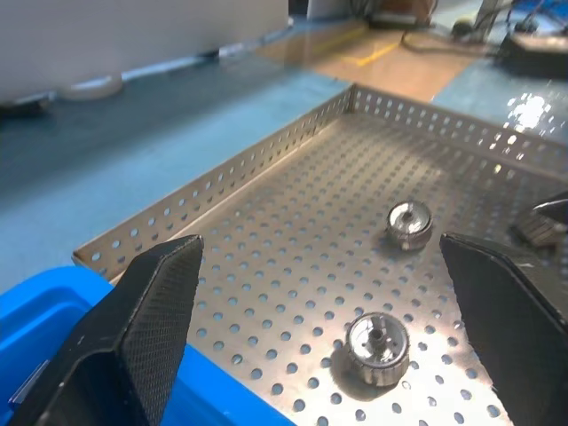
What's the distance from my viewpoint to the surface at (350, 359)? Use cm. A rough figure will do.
19 centimeters
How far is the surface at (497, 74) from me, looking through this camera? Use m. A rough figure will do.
0.63 meters
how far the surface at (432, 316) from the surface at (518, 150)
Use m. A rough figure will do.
0.27 meters
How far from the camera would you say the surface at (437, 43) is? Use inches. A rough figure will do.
30 inches
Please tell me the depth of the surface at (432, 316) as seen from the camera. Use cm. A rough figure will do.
23 centimeters
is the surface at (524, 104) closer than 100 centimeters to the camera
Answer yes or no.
yes
